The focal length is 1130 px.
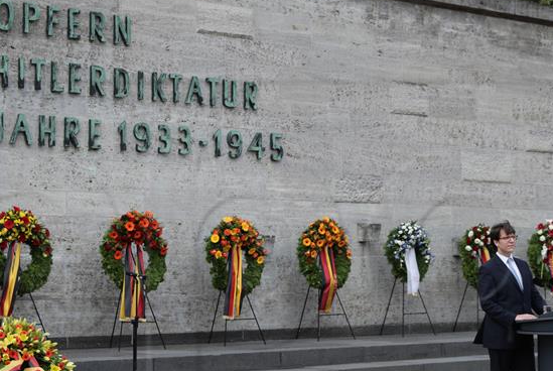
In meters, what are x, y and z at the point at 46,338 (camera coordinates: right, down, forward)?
(-2.63, 1.75, 12.79)

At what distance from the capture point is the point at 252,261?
14.4 m

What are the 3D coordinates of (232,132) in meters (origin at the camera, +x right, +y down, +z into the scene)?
(-0.61, -0.72, 15.38)

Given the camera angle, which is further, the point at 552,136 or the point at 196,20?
the point at 552,136

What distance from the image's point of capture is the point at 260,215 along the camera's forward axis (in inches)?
613

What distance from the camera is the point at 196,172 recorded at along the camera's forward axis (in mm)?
15027

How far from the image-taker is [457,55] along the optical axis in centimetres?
1800

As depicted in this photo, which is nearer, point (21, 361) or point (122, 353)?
point (21, 361)

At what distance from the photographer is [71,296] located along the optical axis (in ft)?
45.4

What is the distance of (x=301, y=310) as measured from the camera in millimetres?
15895

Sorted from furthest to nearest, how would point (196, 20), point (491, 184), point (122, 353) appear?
1. point (491, 184)
2. point (196, 20)
3. point (122, 353)

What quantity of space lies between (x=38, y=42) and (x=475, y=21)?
770 centimetres

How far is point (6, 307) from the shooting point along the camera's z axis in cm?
1265

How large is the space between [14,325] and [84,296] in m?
2.72

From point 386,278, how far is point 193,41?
4631mm

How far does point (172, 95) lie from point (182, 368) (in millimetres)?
4071

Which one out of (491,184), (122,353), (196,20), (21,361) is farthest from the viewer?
(491,184)

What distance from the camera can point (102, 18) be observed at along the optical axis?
14332 mm

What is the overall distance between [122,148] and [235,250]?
1947mm

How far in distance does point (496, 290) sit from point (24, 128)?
6452 mm

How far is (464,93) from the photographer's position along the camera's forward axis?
18022 mm

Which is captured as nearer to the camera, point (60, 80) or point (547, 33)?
point (60, 80)

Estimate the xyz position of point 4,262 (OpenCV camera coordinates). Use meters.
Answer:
(-3.08, 0.87, 12.66)
